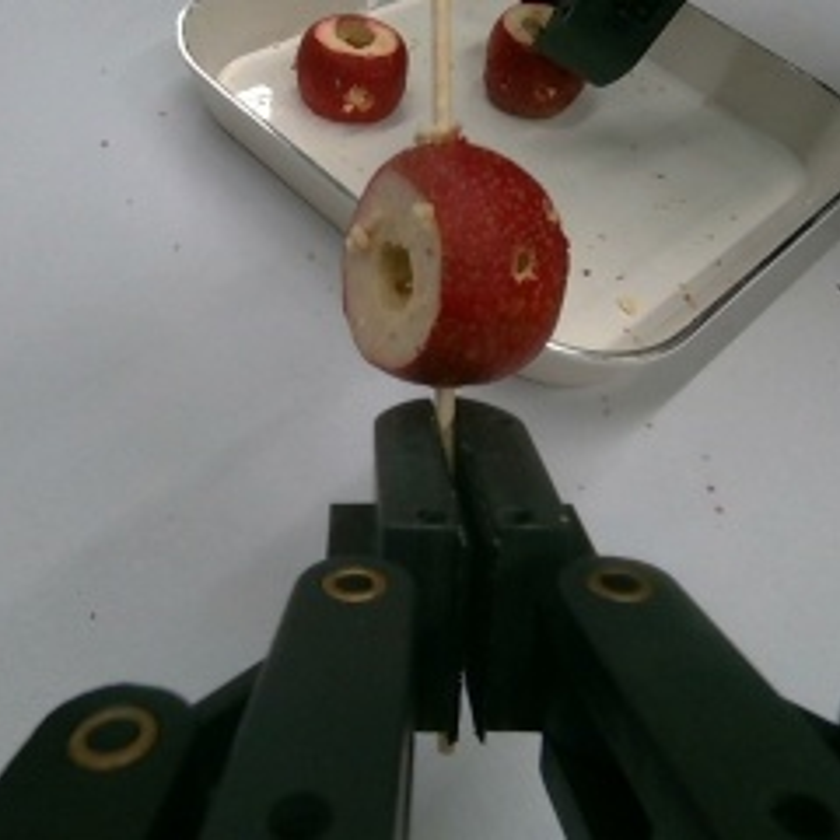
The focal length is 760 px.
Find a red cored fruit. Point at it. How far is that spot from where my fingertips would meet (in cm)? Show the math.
Where the fingertips would meet: at (429, 470), depth ≈ 11.4 cm
Red cored fruit: at (453, 246), depth ≈ 7.6 cm
Ahead = object depth - fingertip depth = 7.6 - 11.4 = -3.8 cm
Right of the fingertips ≈ -0.1 cm
Down from the fingertips ≈ -2.5 cm
Distance = √(ahead² + right² + down²) = √((-3.8)² + (-0.1)² + (-2.5)²) = 4.5 cm
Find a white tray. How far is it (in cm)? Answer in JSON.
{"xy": [694, 166], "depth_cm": 21.4}
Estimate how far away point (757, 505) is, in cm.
15.6
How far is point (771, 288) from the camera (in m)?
0.194
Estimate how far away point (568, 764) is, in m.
0.068
